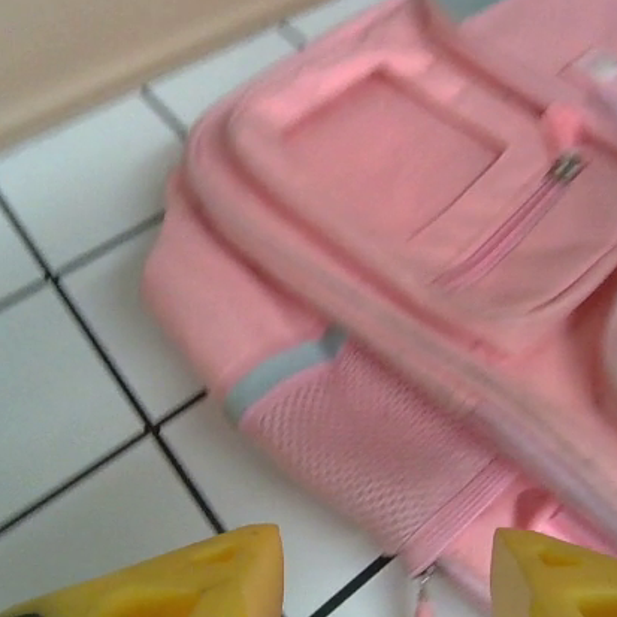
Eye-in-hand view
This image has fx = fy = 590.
- To widen the gripper's gap from the bag @ 517,317, is a move to the left or to the right needed?
= left
- Picture the gripper moving 20 cm forward the way it points: would its fingertips end up past the bag @ 517,317? Answer yes or no.
= Yes
